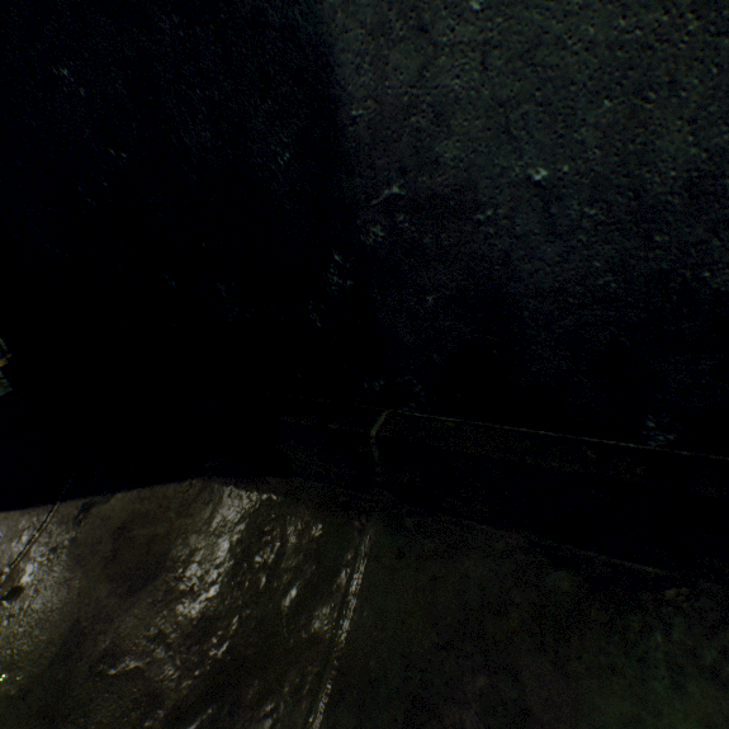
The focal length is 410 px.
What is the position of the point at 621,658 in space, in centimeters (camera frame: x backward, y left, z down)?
(-78, -49, 56)

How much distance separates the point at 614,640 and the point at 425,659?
380 millimetres

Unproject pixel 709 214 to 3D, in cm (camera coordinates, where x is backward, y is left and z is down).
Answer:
(-64, -53, -23)

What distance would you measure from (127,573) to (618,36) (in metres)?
1.71

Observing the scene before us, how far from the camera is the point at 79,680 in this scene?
1088 mm

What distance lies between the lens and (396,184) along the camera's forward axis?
822 millimetres

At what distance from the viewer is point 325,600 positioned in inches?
40.1

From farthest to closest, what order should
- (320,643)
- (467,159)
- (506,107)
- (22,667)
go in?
1. (22,667)
2. (320,643)
3. (467,159)
4. (506,107)

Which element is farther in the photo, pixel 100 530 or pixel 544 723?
pixel 100 530

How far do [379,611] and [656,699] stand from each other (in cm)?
54

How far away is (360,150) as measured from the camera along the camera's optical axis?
2.69 ft

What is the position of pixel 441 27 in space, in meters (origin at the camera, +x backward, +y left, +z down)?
(-0.67, -0.13, -0.55)

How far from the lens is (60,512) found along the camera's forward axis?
4.91 ft

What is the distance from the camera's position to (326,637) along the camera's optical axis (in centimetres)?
97

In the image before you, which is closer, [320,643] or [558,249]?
[558,249]

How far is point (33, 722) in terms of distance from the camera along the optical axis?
3.39 ft

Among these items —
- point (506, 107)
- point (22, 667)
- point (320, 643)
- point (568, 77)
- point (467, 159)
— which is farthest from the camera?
point (22, 667)

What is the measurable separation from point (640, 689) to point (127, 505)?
149 centimetres

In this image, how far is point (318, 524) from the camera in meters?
1.13

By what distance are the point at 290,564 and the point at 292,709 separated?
303 millimetres

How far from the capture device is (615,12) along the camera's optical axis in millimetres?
581

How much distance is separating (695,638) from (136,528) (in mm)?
1495

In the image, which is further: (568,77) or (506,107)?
(506,107)
